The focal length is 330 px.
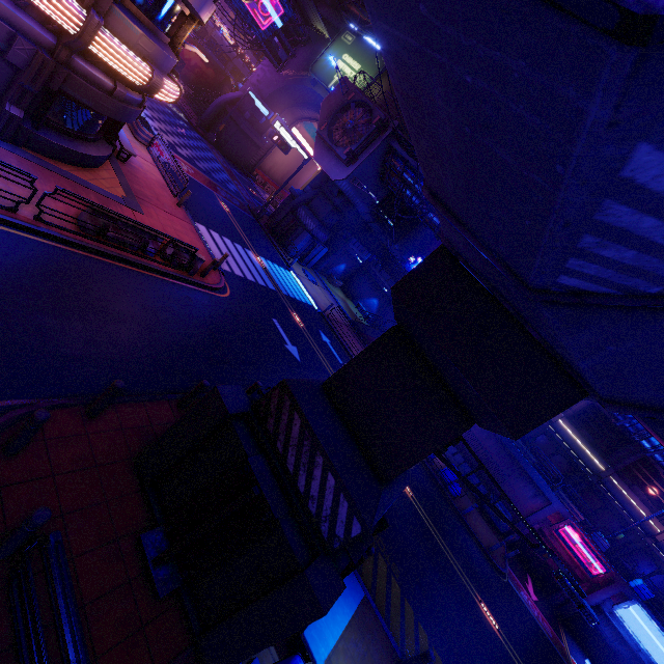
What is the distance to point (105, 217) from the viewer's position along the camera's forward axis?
10672 millimetres

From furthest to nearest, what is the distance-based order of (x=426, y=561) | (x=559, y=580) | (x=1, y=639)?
(x=426, y=561), (x=559, y=580), (x=1, y=639)

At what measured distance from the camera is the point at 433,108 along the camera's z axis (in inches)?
84.9

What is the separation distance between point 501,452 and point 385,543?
17.0 meters

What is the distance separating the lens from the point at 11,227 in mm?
8758

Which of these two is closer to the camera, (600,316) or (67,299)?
(600,316)

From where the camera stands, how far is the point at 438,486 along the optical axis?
68.7 ft

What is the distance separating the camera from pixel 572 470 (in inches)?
1112

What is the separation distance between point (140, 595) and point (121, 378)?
4721 mm

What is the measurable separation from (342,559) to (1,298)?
8.99 metres

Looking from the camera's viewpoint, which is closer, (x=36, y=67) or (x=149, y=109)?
(x=36, y=67)

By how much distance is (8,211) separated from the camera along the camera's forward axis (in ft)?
28.8

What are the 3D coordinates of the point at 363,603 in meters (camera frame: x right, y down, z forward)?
(0.89, 7.60, 9.30)

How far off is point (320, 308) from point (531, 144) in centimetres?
2509

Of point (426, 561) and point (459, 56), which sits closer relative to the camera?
point (459, 56)

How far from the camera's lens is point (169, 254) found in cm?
1267

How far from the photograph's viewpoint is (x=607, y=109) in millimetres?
1088

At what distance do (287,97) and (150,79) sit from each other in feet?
108

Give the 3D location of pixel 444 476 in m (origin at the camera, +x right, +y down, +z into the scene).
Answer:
(7.38, 9.49, 21.77)

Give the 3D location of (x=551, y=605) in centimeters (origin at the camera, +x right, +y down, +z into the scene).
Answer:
(1500, 1868, 2269)

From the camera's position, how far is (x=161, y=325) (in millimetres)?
10773

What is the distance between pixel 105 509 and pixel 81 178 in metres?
12.2

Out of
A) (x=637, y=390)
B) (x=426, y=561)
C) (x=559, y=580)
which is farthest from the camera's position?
(x=426, y=561)
